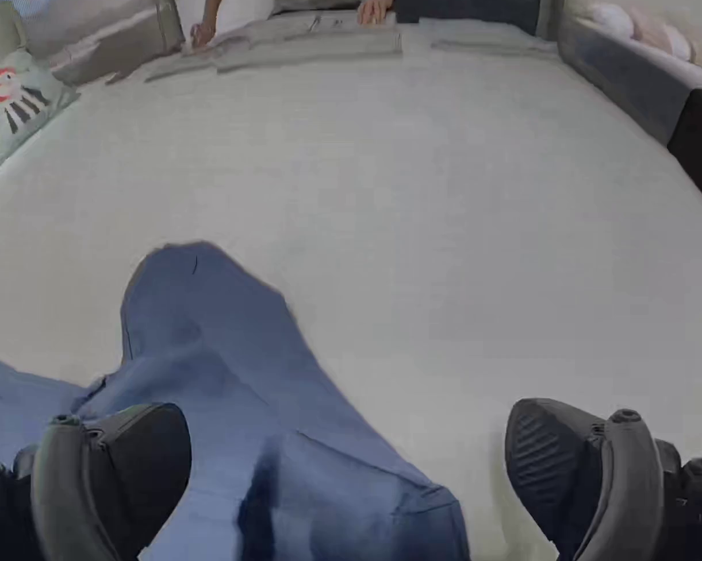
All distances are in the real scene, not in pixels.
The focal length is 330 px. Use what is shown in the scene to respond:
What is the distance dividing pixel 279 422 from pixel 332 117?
1.068ft

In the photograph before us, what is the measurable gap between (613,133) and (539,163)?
0.616 feet

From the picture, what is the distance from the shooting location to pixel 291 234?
23.5 centimetres

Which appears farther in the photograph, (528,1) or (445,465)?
(528,1)

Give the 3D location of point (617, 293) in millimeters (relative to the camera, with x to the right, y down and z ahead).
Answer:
(186, 13, 179)

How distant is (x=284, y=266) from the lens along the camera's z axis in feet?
0.709

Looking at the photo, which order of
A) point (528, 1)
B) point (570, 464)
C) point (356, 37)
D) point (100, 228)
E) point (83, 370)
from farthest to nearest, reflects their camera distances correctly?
point (528, 1), point (356, 37), point (100, 228), point (83, 370), point (570, 464)

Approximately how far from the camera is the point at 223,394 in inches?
7.39

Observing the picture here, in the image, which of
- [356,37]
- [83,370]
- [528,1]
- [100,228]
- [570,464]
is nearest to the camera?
[570,464]

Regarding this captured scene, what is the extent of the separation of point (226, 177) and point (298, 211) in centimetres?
10.0

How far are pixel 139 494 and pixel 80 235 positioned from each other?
296mm

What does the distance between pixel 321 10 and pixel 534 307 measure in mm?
1263

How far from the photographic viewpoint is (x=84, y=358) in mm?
178

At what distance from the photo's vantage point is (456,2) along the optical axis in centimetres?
167.0

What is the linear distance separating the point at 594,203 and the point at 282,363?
282mm

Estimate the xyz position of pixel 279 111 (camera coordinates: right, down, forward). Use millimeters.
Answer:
(-93, -215, 374)

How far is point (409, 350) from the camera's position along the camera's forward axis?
0.174 metres

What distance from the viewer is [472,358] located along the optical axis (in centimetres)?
16.7

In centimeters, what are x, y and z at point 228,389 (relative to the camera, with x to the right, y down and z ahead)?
(-7.5, 6.9, 18.8)

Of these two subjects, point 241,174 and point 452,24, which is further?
point 452,24

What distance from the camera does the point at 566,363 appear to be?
158 mm

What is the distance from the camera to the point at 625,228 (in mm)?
213
